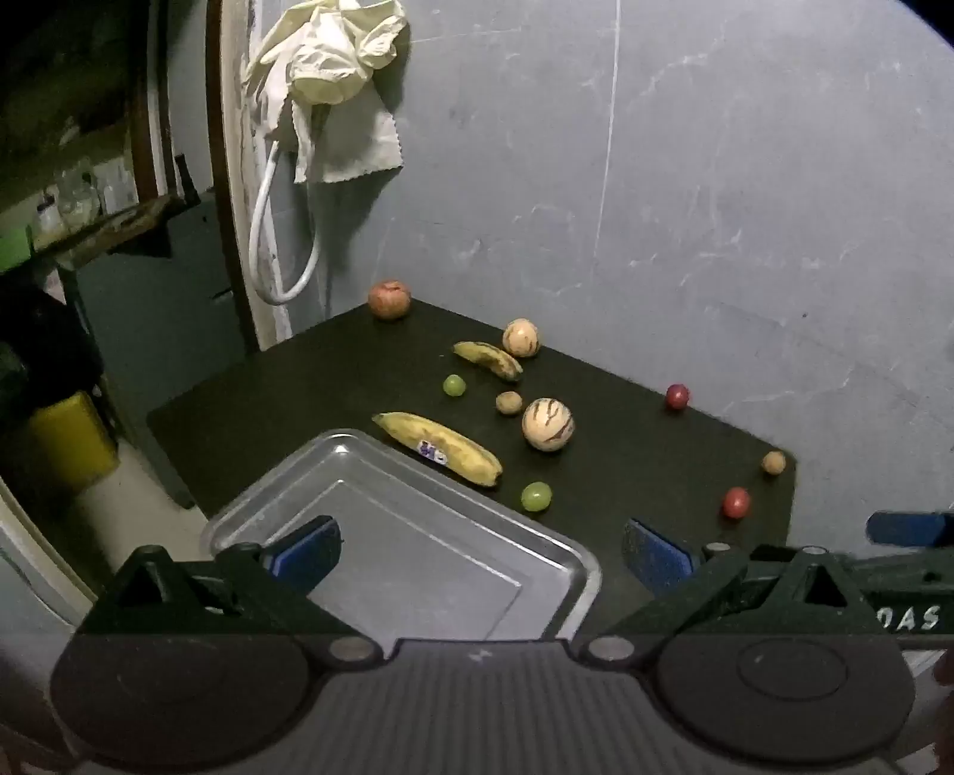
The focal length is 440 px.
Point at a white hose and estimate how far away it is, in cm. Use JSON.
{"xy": [276, 300], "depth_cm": 73.2}
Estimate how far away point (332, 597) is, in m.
0.315
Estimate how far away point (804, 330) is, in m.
0.400
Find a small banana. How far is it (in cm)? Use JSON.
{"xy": [442, 445], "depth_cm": 42.2}
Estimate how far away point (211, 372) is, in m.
1.147
